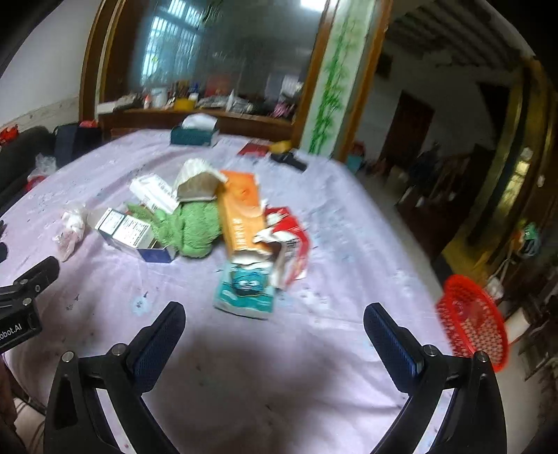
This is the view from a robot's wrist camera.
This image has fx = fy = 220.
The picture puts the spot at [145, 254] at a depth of 207 millimetres.
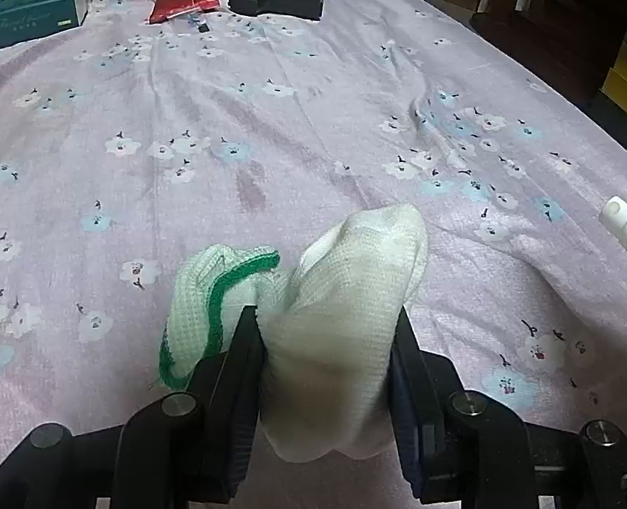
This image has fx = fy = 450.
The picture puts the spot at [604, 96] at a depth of 1699 millimetres.
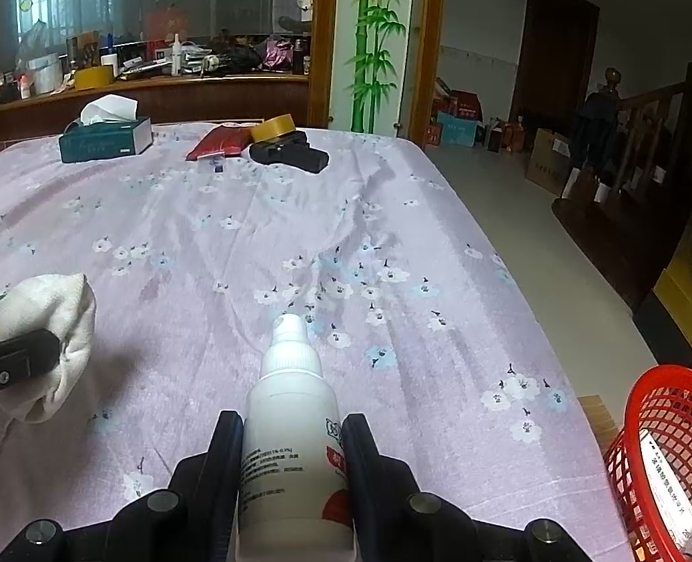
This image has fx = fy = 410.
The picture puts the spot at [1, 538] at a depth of 116 millimetres.
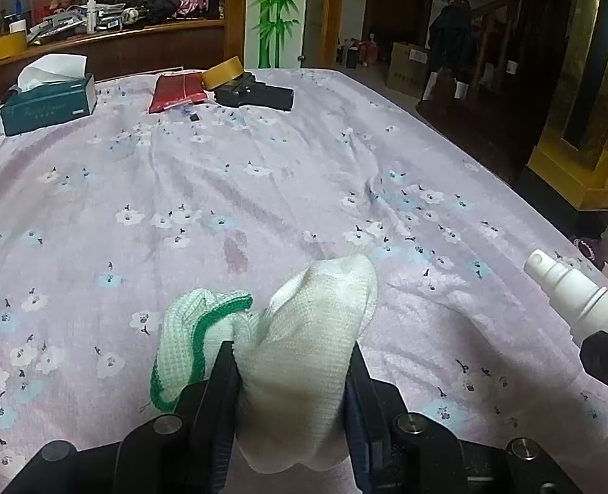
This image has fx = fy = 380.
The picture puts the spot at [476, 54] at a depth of 2584 millimetres.
